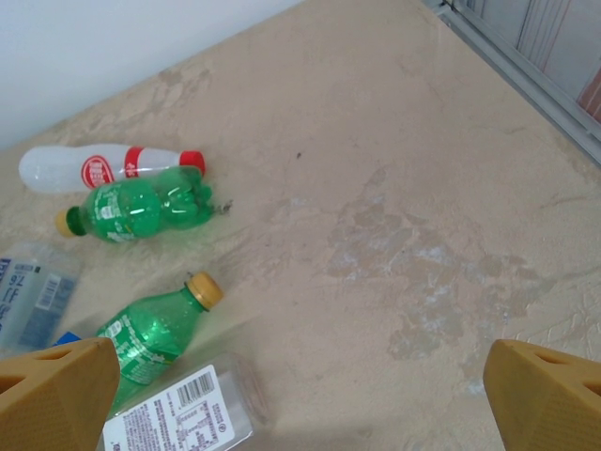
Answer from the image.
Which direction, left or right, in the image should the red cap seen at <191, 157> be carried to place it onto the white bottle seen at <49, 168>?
left
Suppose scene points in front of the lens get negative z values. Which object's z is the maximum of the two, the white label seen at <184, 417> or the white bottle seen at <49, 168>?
the white label
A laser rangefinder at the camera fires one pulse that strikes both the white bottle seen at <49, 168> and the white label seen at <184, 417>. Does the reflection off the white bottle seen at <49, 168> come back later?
yes
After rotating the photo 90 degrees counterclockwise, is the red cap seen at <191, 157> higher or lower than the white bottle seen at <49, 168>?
higher
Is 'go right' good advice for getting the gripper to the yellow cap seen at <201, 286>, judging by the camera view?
no
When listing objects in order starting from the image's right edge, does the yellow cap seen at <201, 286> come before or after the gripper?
after
